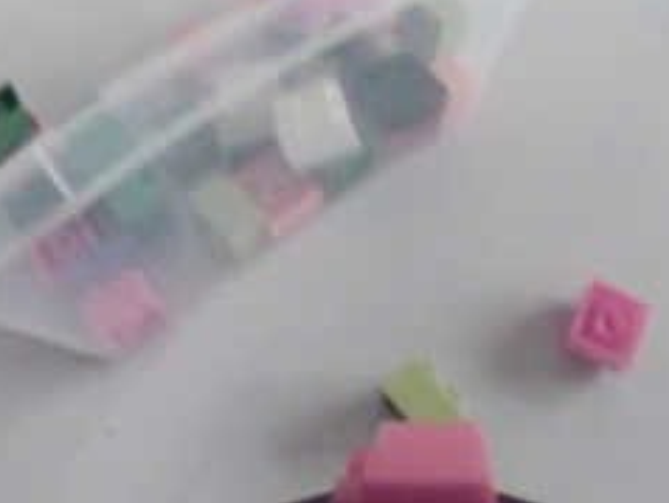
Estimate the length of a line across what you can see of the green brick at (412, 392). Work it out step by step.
Actual size ≈ 2.9 cm
Endpoints: (383, 392), (453, 392)
Size in the image = 453 - 383 = 70 px
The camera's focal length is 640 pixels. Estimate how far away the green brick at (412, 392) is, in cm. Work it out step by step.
Distance = focal length × actual size / size in the image = 640 × 2.9 / 70 = 26.5 cm
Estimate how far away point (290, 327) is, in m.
0.30
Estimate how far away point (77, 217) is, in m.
0.16
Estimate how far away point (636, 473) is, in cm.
28.7
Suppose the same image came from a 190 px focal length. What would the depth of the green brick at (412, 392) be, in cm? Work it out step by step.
Distance = focal length × actual size / size in the image = 190 × 2.9 / 70 = 7.9 cm
